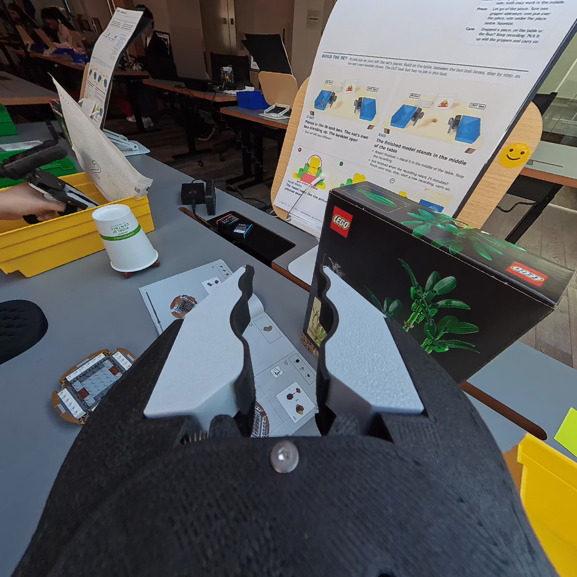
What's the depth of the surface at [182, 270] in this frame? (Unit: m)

0.533 metres

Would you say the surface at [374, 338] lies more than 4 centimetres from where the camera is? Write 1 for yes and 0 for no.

1

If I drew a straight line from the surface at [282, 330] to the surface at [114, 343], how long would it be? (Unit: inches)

10.9 inches

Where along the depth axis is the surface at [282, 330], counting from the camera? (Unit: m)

0.436 metres

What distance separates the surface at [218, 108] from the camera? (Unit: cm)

216.2 centimetres

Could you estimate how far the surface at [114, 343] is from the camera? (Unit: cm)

39.6 centimetres

